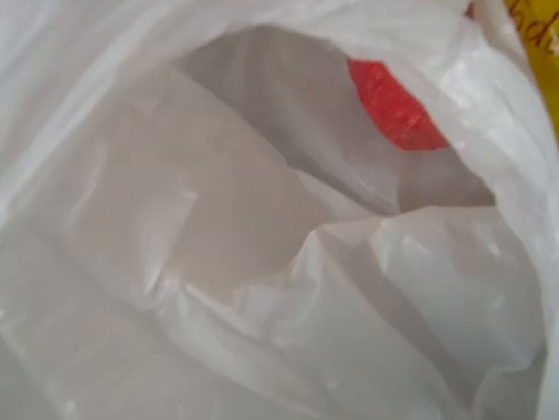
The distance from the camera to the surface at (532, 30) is 4 in.
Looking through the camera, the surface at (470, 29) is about 3 in away.
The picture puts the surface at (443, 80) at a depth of 4 in.
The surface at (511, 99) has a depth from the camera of 3 in.
